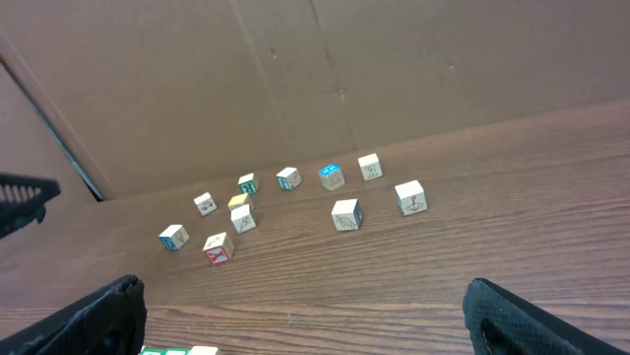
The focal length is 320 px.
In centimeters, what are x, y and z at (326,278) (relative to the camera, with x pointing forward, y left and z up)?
(35.7, -1.6, -11.4)

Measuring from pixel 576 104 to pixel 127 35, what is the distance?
0.837 meters

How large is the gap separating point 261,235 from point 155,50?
1.526ft

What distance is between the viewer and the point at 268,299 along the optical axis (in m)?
0.360

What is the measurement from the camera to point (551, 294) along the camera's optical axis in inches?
10.02

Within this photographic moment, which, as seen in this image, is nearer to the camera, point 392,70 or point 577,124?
point 577,124

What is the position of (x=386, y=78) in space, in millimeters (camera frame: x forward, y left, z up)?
(557, -130, 171)

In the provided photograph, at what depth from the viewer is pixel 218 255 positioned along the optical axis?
17.61 inches

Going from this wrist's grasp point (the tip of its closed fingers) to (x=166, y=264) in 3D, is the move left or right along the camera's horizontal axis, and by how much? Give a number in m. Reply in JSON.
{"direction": "left", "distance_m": 0.230}

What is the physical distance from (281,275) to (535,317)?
344 mm

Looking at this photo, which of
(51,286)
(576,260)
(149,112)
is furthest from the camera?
(149,112)

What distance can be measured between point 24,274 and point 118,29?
21.77 inches

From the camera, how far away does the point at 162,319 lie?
39.1 centimetres

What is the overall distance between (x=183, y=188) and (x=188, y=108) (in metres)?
0.208

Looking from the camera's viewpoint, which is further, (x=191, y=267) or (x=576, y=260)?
(x=191, y=267)

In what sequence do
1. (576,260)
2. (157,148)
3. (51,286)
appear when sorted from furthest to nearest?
(157,148), (51,286), (576,260)

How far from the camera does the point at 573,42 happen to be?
458mm

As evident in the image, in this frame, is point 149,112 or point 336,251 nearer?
point 336,251

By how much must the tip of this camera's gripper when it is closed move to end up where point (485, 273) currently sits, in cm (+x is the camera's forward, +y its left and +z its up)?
(19.8, -16.0, -5.5)

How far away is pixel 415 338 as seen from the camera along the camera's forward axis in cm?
26.2

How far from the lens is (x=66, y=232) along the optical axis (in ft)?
2.680

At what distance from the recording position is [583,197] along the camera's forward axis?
0.331 meters

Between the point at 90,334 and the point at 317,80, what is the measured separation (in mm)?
569

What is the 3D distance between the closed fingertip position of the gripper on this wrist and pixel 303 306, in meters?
0.260

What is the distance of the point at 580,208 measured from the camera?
0.319 meters

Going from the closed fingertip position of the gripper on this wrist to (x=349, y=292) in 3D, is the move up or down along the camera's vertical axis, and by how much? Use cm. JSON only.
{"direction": "down", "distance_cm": 8.5}

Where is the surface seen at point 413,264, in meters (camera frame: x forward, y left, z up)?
(0.331, -0.106, -0.092)
